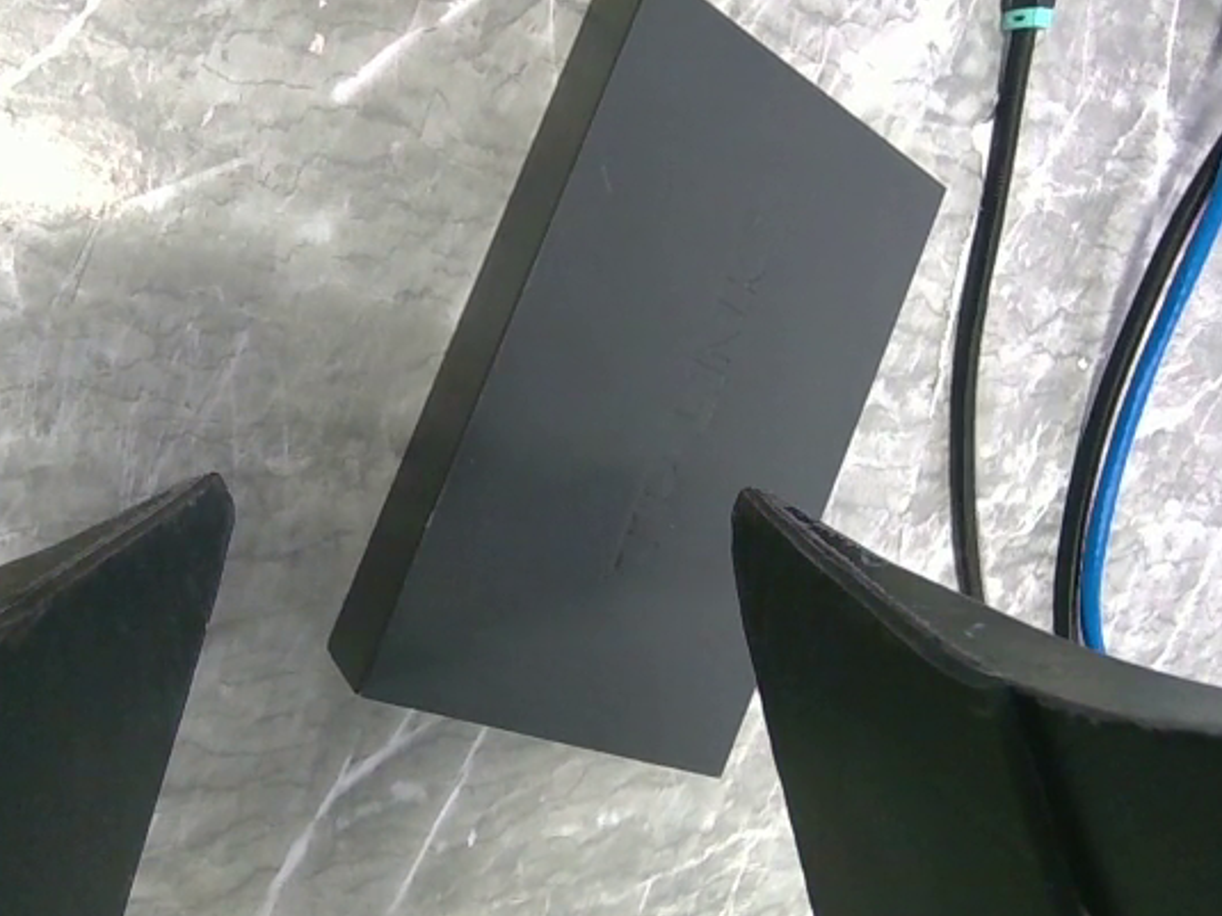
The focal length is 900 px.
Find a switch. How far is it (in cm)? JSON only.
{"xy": [674, 348], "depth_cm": 19.4}
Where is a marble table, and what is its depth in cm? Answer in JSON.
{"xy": [55, 188], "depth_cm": 16.1}
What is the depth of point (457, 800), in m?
0.214
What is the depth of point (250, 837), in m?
0.193
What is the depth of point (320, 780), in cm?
19.8
